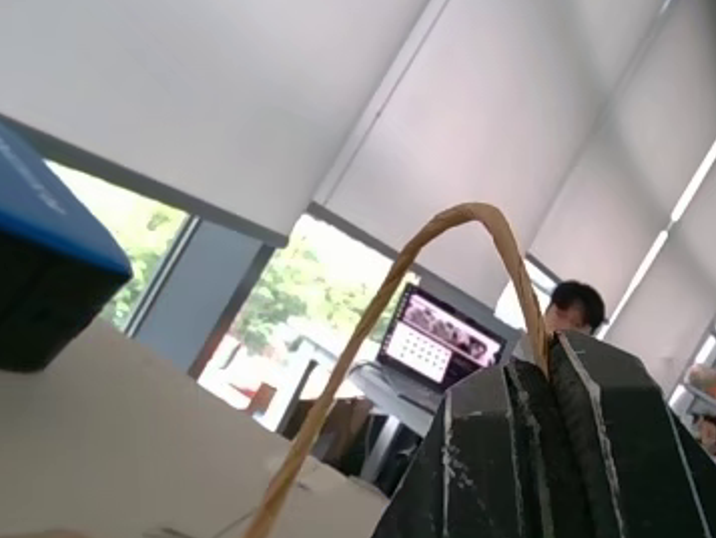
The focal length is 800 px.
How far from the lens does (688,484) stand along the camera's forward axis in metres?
0.06

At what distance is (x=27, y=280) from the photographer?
0.50 m

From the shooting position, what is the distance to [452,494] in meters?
0.06

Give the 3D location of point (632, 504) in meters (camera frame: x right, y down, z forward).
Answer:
(0.022, 0.019, 0.060)

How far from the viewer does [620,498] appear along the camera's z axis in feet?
0.20

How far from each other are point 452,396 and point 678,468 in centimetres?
2.3

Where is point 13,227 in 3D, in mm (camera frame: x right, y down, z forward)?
(-188, -22, 466)

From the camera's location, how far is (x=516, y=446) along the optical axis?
70 mm

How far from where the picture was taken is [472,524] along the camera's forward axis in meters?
0.06

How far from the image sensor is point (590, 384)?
73 mm

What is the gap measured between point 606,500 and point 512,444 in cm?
1.1

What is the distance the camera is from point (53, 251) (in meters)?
0.50

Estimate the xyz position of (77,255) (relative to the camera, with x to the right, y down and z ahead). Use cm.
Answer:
(-17.0, -0.7, 51.3)

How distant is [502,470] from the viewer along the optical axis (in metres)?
0.07
